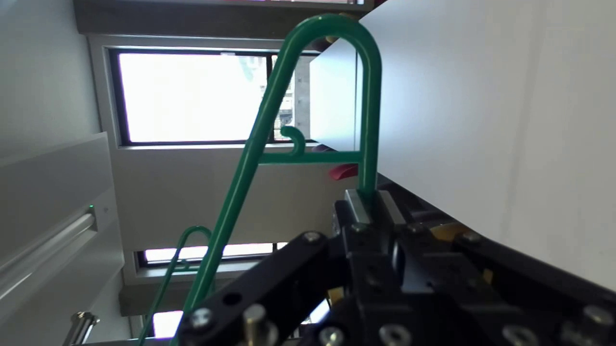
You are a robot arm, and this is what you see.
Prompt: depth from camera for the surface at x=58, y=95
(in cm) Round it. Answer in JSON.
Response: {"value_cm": 267}

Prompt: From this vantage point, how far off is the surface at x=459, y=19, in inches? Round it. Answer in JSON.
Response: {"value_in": 36}

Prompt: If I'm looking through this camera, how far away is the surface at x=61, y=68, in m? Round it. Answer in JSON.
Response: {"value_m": 2.73}

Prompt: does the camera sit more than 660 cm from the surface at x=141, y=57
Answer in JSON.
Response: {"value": false}

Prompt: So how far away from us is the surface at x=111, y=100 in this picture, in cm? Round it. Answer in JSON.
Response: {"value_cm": 341}

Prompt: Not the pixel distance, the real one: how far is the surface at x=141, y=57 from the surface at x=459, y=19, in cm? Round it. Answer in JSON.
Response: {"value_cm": 346}

